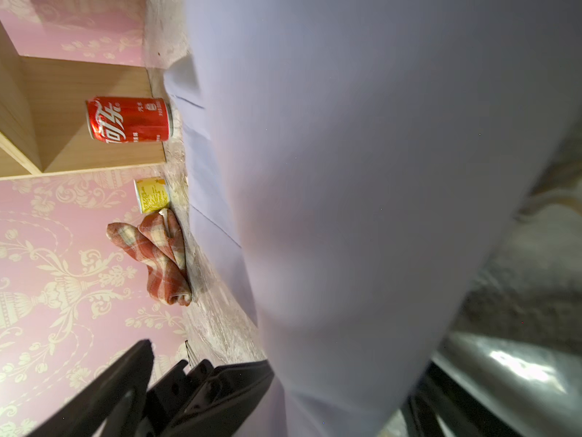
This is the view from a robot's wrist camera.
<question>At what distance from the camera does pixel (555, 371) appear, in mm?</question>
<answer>Around 77 mm.</answer>
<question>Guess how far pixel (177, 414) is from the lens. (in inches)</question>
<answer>Around 5.7 in.</answer>
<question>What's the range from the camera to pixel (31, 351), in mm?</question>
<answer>Around 552 mm.</answer>
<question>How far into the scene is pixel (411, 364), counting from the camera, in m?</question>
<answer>Around 0.085 m.</answer>
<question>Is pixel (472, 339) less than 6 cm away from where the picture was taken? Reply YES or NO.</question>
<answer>NO.</answer>
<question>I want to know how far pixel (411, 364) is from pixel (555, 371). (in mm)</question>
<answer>Around 36 mm.</answer>
